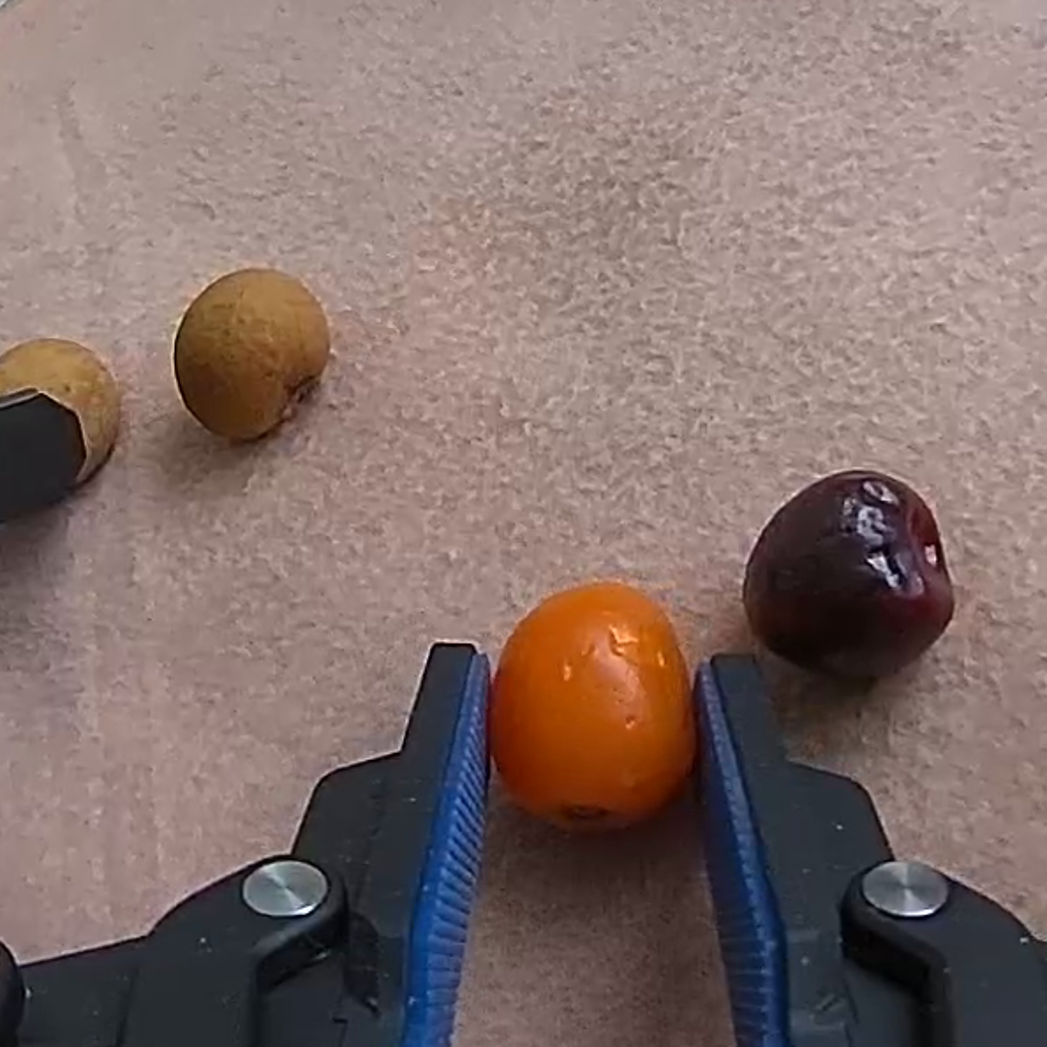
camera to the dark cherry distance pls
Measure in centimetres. About 12 centimeters from the camera.
